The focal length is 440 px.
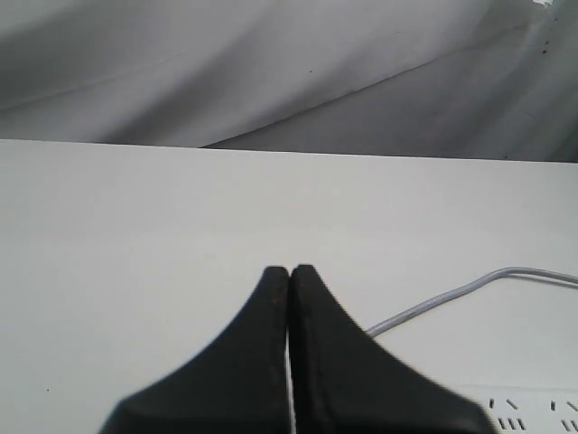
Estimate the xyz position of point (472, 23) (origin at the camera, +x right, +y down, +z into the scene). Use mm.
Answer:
(390, -365, 944)

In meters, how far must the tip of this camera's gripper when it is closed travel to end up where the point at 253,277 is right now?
0.313

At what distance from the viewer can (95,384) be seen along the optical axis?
311mm

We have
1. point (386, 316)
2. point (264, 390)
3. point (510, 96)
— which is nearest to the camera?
point (264, 390)

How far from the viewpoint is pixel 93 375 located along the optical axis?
0.317 metres

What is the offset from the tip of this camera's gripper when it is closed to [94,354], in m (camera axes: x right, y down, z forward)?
(-0.145, 0.085, 0.214)

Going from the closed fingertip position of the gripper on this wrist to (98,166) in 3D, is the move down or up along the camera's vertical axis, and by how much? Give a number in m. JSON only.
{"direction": "up", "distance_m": 0.074}

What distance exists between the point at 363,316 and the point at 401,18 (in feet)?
2.370

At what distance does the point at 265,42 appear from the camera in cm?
89.1

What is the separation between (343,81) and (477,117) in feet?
1.134

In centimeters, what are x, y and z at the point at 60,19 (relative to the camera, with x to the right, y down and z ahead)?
(-40.7, -31.9, 80.9)

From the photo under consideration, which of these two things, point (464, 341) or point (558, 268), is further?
point (558, 268)

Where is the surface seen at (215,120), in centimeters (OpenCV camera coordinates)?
(-15.5, -16.4, 95.6)

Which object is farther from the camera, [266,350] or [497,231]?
[497,231]

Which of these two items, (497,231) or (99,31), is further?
(99,31)

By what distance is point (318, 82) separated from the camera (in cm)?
95.0

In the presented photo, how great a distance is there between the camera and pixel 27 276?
407mm

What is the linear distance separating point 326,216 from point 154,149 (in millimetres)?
309

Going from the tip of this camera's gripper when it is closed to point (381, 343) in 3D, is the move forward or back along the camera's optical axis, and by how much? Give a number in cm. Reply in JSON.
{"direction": "forward", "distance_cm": 24.3}

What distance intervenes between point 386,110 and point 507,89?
0.931 ft

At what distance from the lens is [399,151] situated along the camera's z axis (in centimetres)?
106.9

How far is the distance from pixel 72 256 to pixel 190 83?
551mm

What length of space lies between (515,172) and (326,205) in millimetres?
343

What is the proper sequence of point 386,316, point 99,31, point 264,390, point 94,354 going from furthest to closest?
point 99,31
point 386,316
point 94,354
point 264,390

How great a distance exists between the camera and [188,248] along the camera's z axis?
18.28 inches

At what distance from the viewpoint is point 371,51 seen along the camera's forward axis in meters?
0.937

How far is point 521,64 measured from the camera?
3.300 feet
